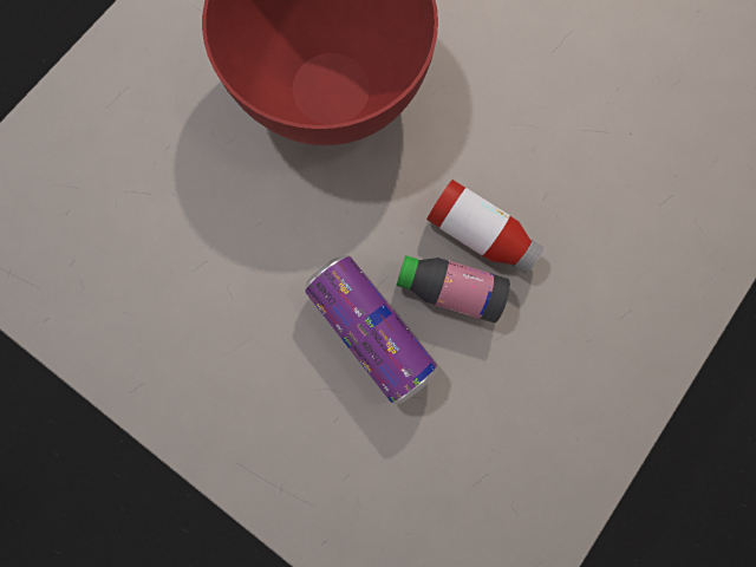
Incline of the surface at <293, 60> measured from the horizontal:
39 deg
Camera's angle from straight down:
9 deg
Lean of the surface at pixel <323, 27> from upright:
46 deg
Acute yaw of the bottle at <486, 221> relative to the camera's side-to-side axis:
34 deg
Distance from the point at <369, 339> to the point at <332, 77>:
280 millimetres
